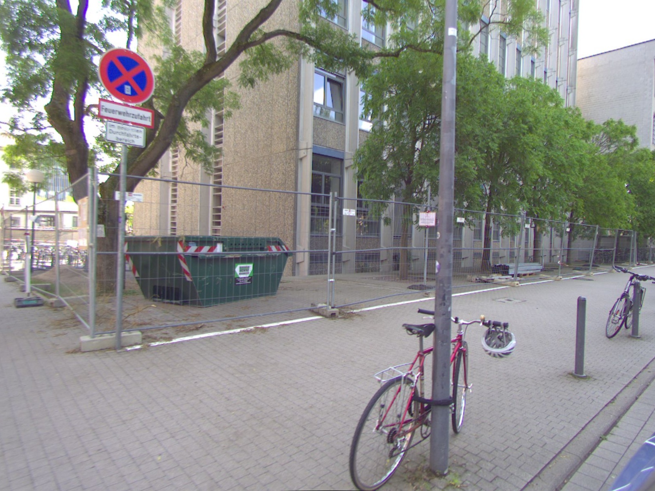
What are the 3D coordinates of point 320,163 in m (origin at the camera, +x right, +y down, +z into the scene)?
(-0.34, -3.88, 19.81)

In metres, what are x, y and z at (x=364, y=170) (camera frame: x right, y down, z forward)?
(1.11, -2.16, 12.01)

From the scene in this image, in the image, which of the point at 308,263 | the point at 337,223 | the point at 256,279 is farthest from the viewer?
the point at 308,263

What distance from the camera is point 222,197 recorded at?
21.2m

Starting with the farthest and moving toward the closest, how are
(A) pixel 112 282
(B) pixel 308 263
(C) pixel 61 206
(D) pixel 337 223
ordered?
(C) pixel 61 206 → (B) pixel 308 263 → (A) pixel 112 282 → (D) pixel 337 223

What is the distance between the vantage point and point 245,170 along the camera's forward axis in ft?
64.2

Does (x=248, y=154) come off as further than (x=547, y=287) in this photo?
Yes

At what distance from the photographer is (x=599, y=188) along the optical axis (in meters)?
17.0

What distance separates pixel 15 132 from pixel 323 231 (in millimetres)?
11696

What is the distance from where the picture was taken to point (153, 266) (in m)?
7.28

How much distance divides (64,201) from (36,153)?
57.3 meters

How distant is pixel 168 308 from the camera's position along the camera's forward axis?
22.6ft

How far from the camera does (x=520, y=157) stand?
1143 centimetres

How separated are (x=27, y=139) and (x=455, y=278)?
15.2m

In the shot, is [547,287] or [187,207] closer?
[547,287]

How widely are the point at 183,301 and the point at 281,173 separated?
10.8 metres

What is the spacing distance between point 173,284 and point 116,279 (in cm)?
415

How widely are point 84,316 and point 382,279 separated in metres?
8.23

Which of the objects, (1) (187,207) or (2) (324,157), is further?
(1) (187,207)

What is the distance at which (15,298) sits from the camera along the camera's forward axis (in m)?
8.66

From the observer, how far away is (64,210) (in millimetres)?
66244

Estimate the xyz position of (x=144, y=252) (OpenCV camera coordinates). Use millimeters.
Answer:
(-3245, 118, 7255)

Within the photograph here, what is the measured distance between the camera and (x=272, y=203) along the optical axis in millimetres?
17818
